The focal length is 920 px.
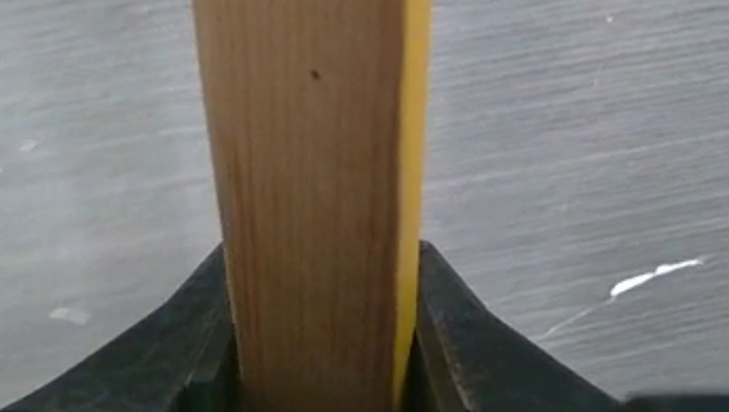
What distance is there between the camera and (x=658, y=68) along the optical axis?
22.7cm

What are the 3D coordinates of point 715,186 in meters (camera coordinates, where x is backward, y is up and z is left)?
(-0.258, 0.006, -0.099)

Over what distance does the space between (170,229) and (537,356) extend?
153 mm

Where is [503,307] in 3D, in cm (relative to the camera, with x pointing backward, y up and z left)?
(-27.6, -3.0, -4.2)

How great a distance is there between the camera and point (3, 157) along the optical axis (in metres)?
0.209

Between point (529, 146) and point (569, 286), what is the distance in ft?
0.191

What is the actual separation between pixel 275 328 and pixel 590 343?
0.721ft

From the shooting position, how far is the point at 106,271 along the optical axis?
9.38 inches

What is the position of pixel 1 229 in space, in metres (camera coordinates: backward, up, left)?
(-0.223, -0.006, 0.089)

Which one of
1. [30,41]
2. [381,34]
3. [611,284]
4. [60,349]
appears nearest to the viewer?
[381,34]

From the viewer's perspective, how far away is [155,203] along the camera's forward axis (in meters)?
0.226

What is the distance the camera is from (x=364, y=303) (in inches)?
3.52

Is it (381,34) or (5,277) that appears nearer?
(381,34)

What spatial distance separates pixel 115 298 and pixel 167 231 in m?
0.027

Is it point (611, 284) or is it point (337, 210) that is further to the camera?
point (611, 284)

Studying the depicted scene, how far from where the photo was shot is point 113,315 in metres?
0.250

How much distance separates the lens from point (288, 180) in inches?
3.20

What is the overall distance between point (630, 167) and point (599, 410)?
0.578ft

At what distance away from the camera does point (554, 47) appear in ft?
0.712

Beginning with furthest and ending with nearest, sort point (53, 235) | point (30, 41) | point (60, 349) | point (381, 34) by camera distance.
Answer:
point (60, 349), point (53, 235), point (30, 41), point (381, 34)

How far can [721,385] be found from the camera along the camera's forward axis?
0.324 metres

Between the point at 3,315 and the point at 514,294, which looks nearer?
the point at 3,315

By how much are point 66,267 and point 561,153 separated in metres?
0.132
